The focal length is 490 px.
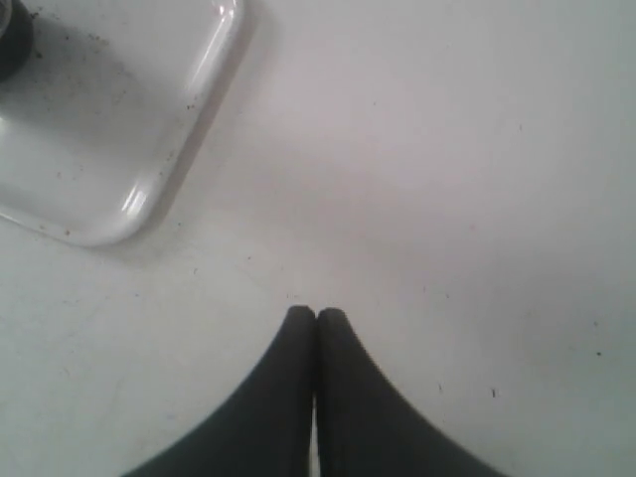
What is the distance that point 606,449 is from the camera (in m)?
0.31

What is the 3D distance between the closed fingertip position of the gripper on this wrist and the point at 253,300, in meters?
0.17

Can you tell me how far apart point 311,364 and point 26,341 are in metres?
0.23

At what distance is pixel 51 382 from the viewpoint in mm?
265

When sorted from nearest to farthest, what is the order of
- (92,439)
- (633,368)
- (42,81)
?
(92,439) < (42,81) < (633,368)

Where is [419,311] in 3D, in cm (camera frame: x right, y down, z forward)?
(6.4, 5.8, 30.3)

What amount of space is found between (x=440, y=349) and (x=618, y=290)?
0.13m

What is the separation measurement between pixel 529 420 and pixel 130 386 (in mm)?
236

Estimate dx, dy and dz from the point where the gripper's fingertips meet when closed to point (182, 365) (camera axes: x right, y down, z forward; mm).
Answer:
(-75, 51, 156)

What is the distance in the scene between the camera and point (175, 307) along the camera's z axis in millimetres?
281

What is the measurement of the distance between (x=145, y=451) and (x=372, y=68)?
0.27 m

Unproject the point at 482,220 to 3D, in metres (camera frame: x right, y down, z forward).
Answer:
(0.108, 0.001, 0.321)

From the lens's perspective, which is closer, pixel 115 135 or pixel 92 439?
pixel 92 439

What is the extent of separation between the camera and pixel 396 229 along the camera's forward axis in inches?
12.22

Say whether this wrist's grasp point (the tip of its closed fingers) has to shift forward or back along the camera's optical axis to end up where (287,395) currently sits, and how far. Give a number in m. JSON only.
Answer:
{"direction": "back", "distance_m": 0.041}

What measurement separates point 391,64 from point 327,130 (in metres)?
0.07

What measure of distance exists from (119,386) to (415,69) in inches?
10.56

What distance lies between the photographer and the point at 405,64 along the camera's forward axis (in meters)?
0.33

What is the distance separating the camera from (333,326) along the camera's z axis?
10.6cm

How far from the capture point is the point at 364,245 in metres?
0.30

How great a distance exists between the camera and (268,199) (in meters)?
0.30

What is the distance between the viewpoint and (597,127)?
348mm

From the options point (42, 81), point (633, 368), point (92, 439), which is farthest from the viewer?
point (633, 368)

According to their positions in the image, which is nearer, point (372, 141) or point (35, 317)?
point (35, 317)

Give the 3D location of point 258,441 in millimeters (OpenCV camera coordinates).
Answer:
(-8, 30, 66)

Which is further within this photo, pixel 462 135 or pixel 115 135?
pixel 462 135

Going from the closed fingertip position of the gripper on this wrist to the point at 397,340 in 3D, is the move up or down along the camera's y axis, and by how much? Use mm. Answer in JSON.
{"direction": "down", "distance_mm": 42}
